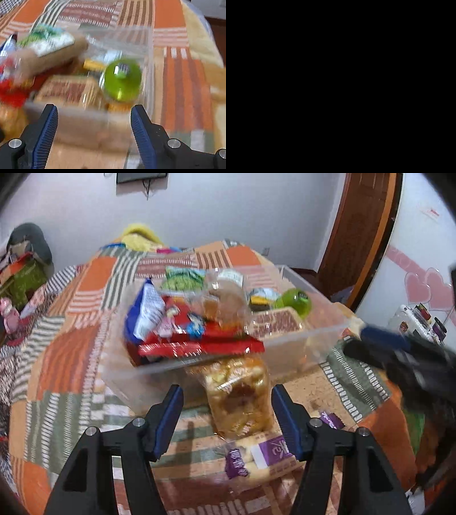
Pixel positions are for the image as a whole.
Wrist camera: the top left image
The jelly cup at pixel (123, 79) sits 189 millimetres from the camera.
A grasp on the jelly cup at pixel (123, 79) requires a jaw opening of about 45 millimetres.
